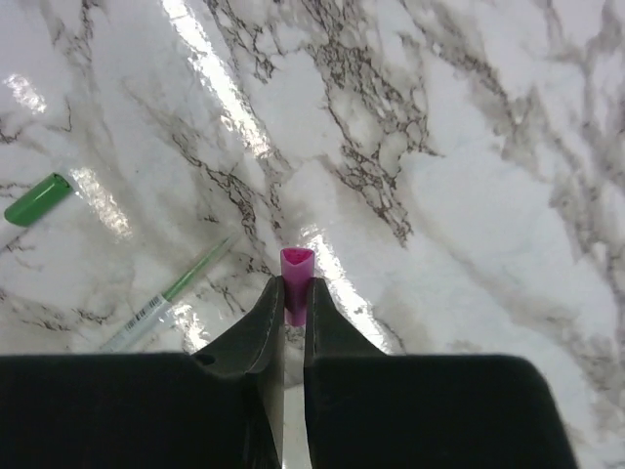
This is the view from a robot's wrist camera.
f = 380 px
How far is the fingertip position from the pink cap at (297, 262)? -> My estimate: 1.4cm.
